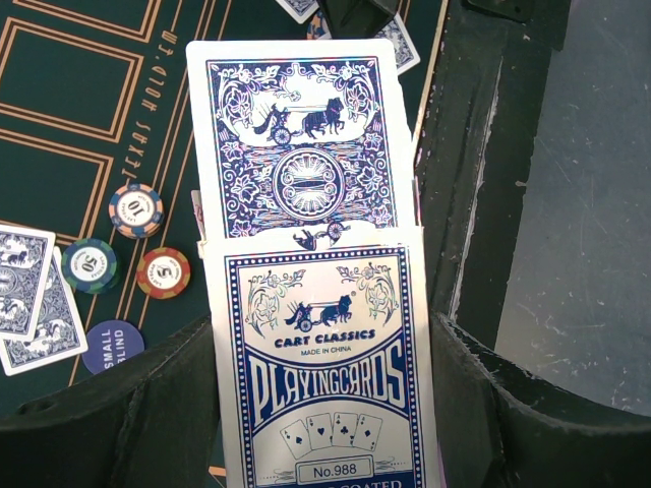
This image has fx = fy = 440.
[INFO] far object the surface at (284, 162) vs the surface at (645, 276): surface at (645, 276)
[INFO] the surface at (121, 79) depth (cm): 37.9
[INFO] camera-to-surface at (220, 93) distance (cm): 12.8
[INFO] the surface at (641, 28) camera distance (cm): 43.9
